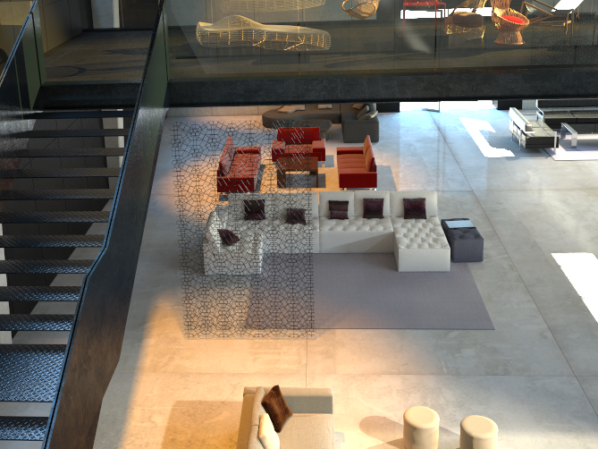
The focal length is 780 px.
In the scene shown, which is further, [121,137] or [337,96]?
[121,137]

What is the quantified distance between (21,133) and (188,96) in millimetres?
2202

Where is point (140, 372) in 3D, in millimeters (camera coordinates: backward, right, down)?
(-10850, -2160, 2000)

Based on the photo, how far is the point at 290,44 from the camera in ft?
55.4

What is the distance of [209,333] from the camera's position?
37.9 feet

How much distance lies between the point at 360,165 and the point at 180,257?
518 centimetres

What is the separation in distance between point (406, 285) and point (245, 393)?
4.51 meters

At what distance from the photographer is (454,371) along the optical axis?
1082cm

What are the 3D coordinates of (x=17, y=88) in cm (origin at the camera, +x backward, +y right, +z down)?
(-938, -348, -167)

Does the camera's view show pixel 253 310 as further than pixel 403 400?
Yes

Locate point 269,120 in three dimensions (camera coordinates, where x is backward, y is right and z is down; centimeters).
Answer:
(-2188, -83, -293)

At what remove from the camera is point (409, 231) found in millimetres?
14086

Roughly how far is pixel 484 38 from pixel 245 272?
5899 mm

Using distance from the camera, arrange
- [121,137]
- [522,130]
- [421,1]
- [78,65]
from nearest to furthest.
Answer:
1. [78,65]
2. [421,1]
3. [121,137]
4. [522,130]

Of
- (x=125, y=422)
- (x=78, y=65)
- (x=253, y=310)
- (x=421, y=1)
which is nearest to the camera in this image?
(x=125, y=422)

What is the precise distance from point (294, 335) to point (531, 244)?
17.1 ft

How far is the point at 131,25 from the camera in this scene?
29.8 m

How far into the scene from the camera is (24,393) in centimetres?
710

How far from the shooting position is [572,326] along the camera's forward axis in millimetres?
11870

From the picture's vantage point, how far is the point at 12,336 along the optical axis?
11642mm

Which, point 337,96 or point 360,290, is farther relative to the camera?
point 360,290

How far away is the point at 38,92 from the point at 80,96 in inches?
21.4

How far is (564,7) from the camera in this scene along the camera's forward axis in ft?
70.0
